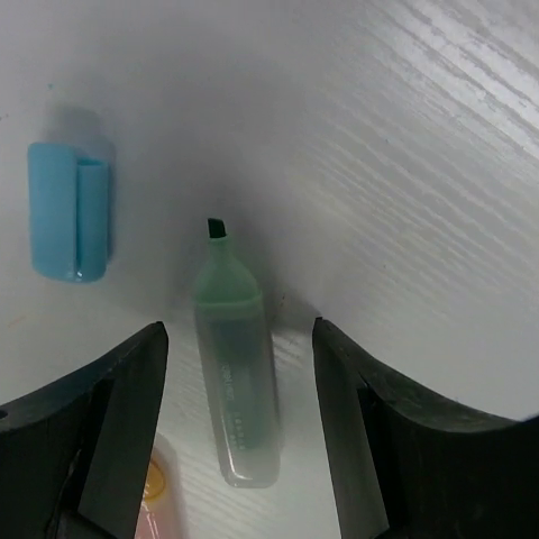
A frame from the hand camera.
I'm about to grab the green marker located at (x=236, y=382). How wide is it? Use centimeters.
2.5
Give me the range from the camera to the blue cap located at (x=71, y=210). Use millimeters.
132
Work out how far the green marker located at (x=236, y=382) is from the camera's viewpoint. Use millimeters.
155
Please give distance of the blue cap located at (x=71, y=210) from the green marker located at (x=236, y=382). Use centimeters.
7.8
